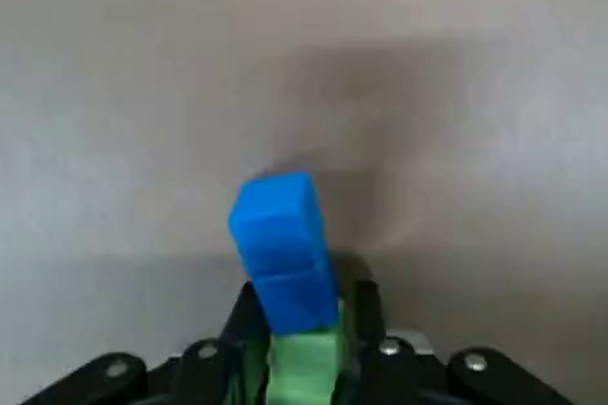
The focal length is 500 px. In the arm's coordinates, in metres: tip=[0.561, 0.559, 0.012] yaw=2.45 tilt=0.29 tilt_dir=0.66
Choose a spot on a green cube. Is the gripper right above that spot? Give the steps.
Green cube: at (300, 371)
Going straight down, the gripper lands at: (314, 302)
Gap right in the image ≈ 0.000 m
Gap up in the image ≈ 0.005 m (measured in the arm's xy plane; from this camera angle, the point appears below the landing spot)
Image right, in the arm's axes = (cos(yaw), sin(yaw)) = (cos(2.45), sin(2.45)) = (-0.770, 0.638)
Image up, in the arm's axes = (-sin(yaw), cos(yaw)) = (-0.638, -0.770)
Move = gap right × image right + gap up × image up = 0.000 × (-0.770, 0.638) + 0.005 × (-0.638, -0.770) = (-0.003, -0.004) m
Target = tip + move = (0.561, 0.559) + (-0.003, -0.004) = (0.558, 0.555) m
Length of the move = √((-0.003)² + (-0.004)²) = 0.005 m
Lined up (within 0.02 m)? 0.005 < 0.02, so yes
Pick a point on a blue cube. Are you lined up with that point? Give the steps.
Blue cube: at (282, 250)
Going straight down, the gripper lands at: (314, 302)
Gap right in the image ≈ -0.004 m
Gap up in the image ≈ 0.037 m
Image right, in the arm's axes = (cos(yaw), sin(yaw)) = (cos(2.45), sin(2.45)) = (-0.770, 0.638)
Image up, in the arm's axes = (-sin(yaw), cos(yaw)) = (-0.638, -0.770)
Move = gap right × image right + gap up × image up = -0.004 × (-0.770, 0.638) + 0.037 × (-0.638, -0.770) = (-0.021, -0.031) m
Target = tip + move = (0.561, 0.559) + (-0.021, -0.031) = (0.540, 0.528) m
Length of the move = √((-0.021)² + (-0.031)²) = 0.037 m
Lined up (within 0.02 m)? 0.037 ≥ 0.02, so no
